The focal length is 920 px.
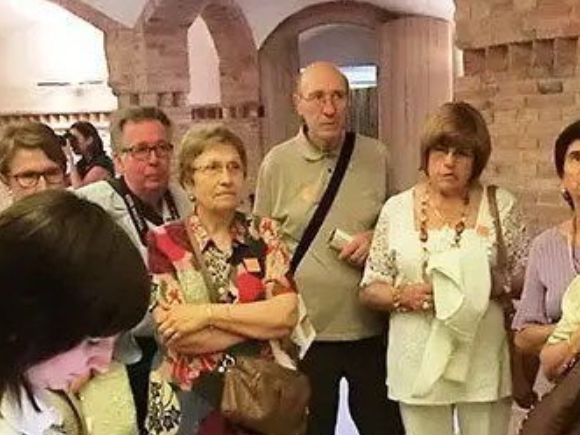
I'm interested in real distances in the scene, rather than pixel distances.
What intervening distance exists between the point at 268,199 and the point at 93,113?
453 inches

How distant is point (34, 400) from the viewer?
144cm

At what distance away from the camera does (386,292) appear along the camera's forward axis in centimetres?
305

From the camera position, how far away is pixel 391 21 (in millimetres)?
12225

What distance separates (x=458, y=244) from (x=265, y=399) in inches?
31.8

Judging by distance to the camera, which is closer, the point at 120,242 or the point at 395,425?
the point at 120,242

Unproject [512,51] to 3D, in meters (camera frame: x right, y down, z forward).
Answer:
(1.13, -0.84, 4.62)

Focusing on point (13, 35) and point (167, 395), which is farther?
point (13, 35)

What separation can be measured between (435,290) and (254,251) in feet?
1.90

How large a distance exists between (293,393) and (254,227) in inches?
21.6

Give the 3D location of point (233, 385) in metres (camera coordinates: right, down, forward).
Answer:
(-0.16, 0.49, 2.70)

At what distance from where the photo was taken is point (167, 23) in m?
9.77

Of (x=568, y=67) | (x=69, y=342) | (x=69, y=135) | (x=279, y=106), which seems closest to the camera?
(x=69, y=342)

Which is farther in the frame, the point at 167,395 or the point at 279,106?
the point at 279,106

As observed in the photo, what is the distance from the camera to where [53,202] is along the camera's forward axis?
4.68 ft

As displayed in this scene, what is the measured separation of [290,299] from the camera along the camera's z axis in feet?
9.15

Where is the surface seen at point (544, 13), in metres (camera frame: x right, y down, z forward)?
(1.23, -0.99, 4.39)

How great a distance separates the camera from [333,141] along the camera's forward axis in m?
3.54

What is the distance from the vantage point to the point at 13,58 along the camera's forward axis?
14910 mm

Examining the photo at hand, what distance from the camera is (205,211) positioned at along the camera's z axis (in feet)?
9.46

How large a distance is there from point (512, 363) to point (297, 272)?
0.89 m

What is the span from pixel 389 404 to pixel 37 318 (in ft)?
7.57

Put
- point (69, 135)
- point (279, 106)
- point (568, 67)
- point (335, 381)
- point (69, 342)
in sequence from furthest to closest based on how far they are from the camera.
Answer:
point (279, 106), point (69, 135), point (568, 67), point (335, 381), point (69, 342)
